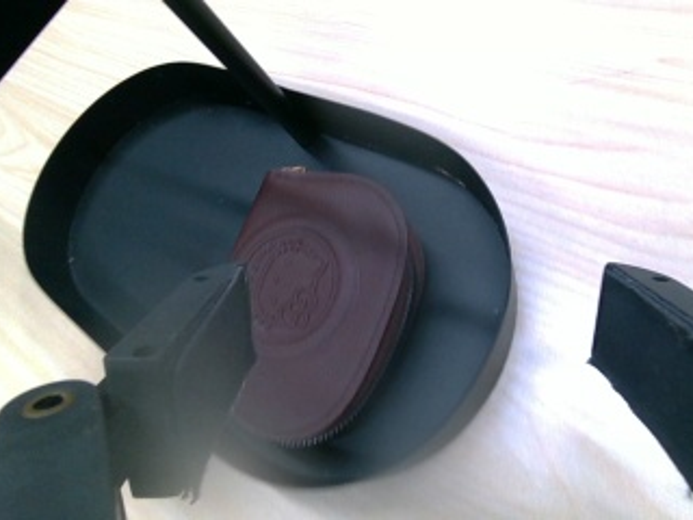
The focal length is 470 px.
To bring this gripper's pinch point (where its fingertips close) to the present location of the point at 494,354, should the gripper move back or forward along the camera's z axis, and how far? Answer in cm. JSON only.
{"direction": "forward", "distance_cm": 4.8}

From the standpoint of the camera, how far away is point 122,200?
1.015ft

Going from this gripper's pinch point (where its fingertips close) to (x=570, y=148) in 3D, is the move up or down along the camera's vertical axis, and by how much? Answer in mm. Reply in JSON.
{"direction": "up", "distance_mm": 55}

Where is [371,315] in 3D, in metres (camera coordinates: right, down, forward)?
(0.009, 0.020, 0.171)

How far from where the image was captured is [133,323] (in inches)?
10.34

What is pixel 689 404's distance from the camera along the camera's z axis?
69mm

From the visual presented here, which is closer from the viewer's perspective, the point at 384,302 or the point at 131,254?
the point at 384,302

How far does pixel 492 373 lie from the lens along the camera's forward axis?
0.166 m

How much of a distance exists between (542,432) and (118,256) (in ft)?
0.818

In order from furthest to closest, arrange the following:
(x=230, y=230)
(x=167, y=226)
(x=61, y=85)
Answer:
(x=61, y=85) > (x=167, y=226) > (x=230, y=230)

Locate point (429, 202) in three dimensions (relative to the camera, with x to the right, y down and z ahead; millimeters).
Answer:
(39, -26, 215)

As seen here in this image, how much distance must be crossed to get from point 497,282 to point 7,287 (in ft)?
1.012

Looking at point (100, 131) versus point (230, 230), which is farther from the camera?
point (100, 131)

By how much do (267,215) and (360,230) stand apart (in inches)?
1.81

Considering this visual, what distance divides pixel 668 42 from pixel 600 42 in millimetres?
28

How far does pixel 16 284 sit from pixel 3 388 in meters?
0.069

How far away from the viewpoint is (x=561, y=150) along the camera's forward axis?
20.0 centimetres

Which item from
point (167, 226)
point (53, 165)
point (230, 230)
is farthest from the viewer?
point (53, 165)

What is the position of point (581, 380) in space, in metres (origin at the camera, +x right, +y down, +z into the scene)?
(0.085, 0.043, 0.164)

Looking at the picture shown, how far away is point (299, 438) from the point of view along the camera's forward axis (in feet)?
0.551

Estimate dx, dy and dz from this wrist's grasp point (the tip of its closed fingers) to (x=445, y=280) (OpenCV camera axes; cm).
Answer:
(2.5, 0.2, 8.6)

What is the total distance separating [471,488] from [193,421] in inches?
5.00

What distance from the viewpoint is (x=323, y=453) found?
7.50 inches

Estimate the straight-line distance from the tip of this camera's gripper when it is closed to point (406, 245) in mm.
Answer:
65

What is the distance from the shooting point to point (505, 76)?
0.743ft

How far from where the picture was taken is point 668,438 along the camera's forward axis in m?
0.075
